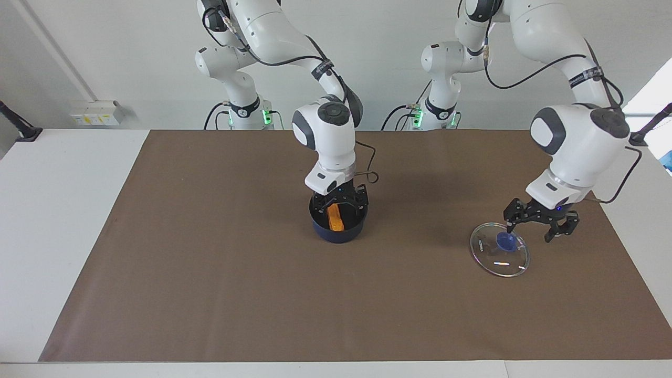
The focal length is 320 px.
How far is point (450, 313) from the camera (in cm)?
84.7
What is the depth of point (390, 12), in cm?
150.0
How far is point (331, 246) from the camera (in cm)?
95.7
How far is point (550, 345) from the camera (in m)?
0.807
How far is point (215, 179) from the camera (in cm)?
110.1
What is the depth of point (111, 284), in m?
0.879
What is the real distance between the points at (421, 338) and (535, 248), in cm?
45.8
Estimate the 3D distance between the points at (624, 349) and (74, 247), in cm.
151.1
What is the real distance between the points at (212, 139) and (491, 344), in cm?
110.4
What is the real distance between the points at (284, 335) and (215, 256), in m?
0.304
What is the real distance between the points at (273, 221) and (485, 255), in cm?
64.1
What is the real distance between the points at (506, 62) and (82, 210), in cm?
201.2
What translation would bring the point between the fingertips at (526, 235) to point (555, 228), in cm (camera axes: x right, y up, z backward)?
3.1, 2.6, 6.1
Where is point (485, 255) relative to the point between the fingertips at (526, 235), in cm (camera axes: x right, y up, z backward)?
-4.6, -7.7, -12.8
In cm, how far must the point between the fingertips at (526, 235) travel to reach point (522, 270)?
16.0
